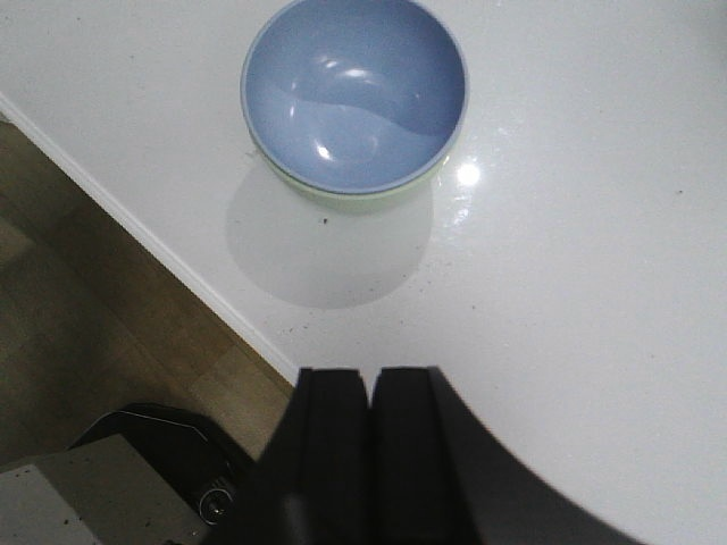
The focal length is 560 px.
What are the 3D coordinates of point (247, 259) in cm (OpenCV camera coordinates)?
(-7.4, 0.0, 37.0)

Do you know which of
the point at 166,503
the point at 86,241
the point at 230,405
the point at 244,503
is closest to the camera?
the point at 244,503

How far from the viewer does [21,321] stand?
1.145 metres

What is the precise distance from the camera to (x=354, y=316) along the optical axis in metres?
0.355

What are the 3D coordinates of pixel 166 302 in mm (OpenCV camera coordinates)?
(-399, 89, 1160)

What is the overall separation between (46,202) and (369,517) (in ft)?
4.503

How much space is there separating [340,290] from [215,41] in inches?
9.03

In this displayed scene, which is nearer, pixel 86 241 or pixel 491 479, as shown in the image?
pixel 491 479

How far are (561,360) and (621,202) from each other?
12.3 centimetres

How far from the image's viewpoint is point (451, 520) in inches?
2.99

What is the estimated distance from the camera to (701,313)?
0.356m

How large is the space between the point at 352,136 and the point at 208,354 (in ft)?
2.735

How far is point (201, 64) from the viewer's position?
0.432 meters

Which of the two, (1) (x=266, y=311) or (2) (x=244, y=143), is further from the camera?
(2) (x=244, y=143)

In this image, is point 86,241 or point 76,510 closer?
point 76,510

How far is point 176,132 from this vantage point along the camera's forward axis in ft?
1.338

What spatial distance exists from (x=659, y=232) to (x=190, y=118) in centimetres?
33.8

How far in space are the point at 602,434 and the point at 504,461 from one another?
11.09 inches

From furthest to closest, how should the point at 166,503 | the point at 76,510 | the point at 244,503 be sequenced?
the point at 166,503, the point at 76,510, the point at 244,503

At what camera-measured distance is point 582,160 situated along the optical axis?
1.311 feet

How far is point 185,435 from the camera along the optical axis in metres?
0.946

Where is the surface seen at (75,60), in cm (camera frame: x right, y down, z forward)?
(-21.7, -15.2, 43.2)

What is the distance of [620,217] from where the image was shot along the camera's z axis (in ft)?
1.254
